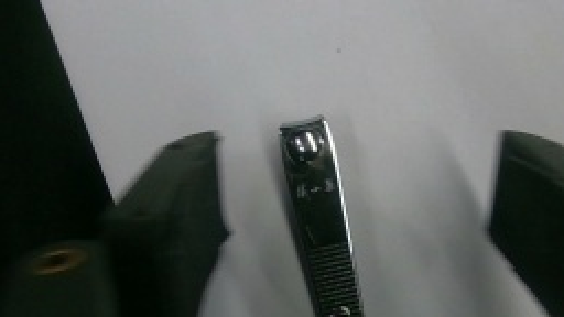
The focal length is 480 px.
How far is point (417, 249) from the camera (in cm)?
11.5
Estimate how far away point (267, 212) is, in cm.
11.9
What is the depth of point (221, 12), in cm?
13.2
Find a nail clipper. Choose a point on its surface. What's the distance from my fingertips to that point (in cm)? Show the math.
Where the fingertips would meet: at (360, 212), depth ≈ 11.2 cm
Nail clipper: at (324, 243), depth ≈ 11.3 cm
Forward = object depth − fingertip depth = 11.3 − 11.2 = 0.1 cm
Right of the fingertips ≈ -0.8 cm
Down from the fingertips ≈ 0.7 cm
Straight-line distance = √(forward² + right² + down²) = √(0.1² + (-0.8)² + 0.7²) = 1.1 cm
